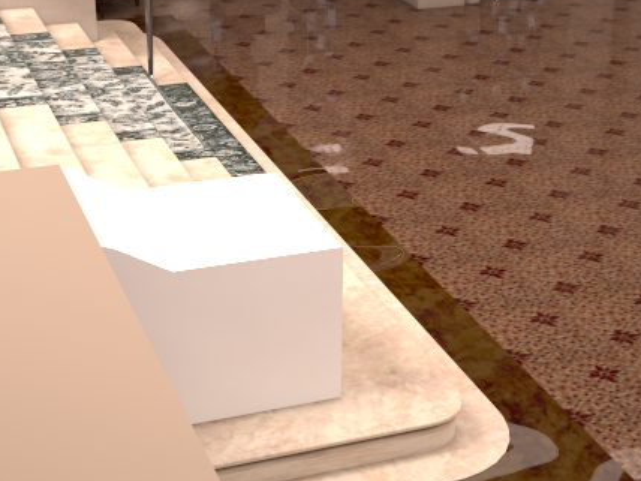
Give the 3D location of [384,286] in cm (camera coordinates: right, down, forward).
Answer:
(31, 23, 652)

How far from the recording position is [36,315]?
164 inches

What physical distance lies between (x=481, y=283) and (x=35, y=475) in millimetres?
3577

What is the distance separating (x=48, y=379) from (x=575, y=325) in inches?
122

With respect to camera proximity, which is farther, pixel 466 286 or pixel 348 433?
pixel 466 286

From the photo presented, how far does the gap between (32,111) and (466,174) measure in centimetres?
263

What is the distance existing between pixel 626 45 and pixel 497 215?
3665 mm

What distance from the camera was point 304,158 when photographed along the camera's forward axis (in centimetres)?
814

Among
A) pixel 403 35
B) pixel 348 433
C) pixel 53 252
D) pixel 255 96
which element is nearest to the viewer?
pixel 53 252

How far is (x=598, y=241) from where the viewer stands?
7.04 meters

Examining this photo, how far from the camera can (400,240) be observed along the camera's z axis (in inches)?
277

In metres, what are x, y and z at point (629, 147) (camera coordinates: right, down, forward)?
(1.95, -0.58, 8.35)

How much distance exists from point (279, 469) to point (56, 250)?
1.19m

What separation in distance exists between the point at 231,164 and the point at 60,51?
1.40 metres

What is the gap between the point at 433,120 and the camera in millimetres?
8791

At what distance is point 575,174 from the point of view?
792 cm

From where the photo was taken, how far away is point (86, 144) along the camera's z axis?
21.9 feet

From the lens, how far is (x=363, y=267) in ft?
22.1

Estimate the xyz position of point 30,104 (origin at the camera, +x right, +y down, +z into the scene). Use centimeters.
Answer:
(-150, -70, 685)

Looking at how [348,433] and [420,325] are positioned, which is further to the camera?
[420,325]

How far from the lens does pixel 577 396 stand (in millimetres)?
5594

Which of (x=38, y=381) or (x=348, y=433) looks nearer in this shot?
(x=38, y=381)

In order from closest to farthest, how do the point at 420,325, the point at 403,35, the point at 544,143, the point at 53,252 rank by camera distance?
the point at 53,252, the point at 420,325, the point at 544,143, the point at 403,35
